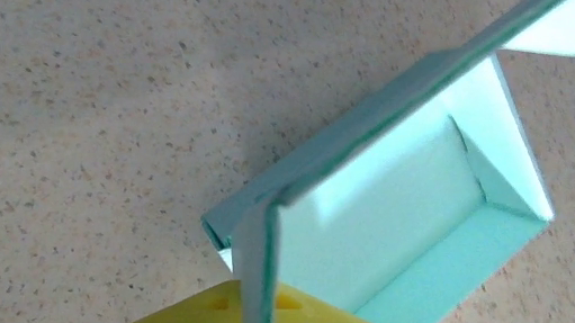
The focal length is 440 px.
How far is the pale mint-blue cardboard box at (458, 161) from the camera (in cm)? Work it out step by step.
Physical span ~ 11.6 cm
Opposite edges: (398, 77), (520, 247)
Apparent span = sqrt((520 - 398)**2 + (247 - 77)**2) = 209 px
Distance = focal length * physical span / apparent span = 440 * 11.6 / 209 = 24.4 cm
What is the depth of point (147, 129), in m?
0.239
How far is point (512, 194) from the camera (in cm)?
24.7
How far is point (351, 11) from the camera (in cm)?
27.3
